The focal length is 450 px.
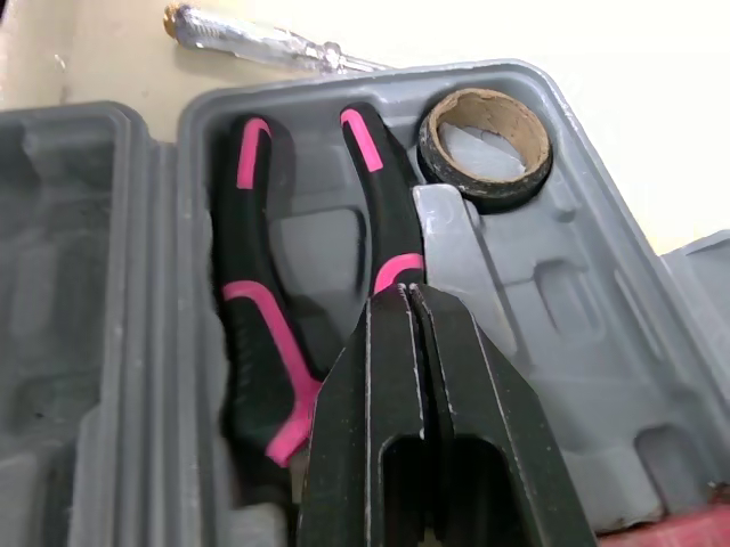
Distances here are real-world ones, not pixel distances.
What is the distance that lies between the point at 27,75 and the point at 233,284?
0.115 meters

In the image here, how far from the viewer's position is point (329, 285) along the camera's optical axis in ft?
0.384

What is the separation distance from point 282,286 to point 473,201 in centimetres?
5.8

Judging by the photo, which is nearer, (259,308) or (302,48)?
(259,308)

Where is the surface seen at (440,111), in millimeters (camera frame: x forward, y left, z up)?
(135, -22, 49)

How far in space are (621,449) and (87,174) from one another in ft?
0.489

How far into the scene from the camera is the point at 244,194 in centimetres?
11.8

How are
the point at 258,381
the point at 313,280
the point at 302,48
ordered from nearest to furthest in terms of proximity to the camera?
1. the point at 258,381
2. the point at 313,280
3. the point at 302,48

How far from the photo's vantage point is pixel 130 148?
0.386ft

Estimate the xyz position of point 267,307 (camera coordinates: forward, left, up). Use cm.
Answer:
(10.5, 2.3, -0.8)

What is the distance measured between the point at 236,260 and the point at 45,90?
3.95 inches

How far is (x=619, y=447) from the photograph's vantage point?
0.099m

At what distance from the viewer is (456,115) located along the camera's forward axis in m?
0.140

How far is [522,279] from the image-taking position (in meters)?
0.118

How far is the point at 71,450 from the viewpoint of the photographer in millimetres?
91

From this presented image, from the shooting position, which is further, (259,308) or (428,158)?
(428,158)

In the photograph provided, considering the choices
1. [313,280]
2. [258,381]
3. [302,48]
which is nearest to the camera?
[258,381]

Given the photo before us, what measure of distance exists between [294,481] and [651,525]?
7.3 centimetres

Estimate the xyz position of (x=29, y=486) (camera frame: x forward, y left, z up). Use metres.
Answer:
(0.088, 0.066, -0.042)

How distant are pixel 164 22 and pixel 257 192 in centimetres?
9.0

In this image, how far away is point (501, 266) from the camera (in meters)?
0.120

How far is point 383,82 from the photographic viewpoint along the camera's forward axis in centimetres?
14.0

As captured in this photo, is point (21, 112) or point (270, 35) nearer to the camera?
point (21, 112)
